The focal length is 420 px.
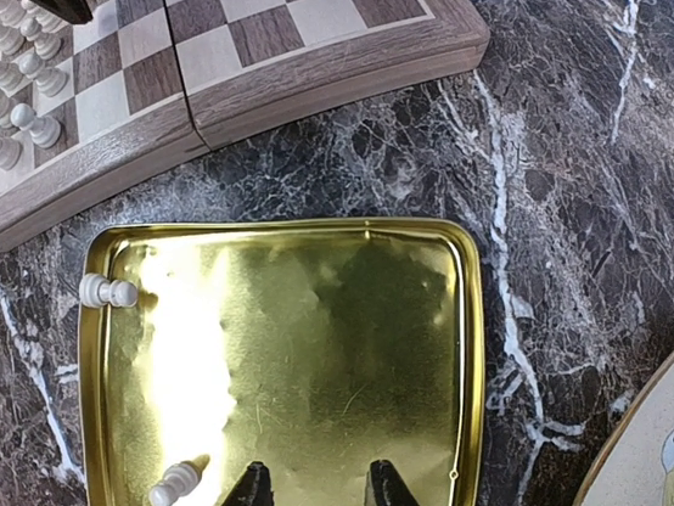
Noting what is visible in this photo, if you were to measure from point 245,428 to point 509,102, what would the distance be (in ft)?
0.651

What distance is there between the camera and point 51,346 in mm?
178

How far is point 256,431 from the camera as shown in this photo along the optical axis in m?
0.165

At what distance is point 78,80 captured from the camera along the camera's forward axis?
0.176 metres

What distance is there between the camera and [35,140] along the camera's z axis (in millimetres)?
163

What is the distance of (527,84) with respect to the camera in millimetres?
191

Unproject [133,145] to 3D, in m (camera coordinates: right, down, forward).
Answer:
(-0.090, -0.049, 0.167)

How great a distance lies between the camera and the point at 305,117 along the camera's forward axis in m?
0.192

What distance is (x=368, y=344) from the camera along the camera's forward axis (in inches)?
6.68

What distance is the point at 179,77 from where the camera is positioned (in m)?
0.171

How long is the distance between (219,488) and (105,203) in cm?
15.0

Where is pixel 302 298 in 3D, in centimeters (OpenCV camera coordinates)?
(-1.5, 1.9, 17.4)

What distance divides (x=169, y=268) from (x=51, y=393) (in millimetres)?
98

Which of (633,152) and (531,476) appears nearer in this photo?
(531,476)

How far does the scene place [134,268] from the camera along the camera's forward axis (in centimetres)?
18.0

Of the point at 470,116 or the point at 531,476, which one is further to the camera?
the point at 470,116

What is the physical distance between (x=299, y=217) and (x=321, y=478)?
0.115m

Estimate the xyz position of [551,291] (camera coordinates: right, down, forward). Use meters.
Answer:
(0.098, 0.017, 0.173)

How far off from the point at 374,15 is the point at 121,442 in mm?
234

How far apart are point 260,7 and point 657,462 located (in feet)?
0.966

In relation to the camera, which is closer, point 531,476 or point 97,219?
point 531,476
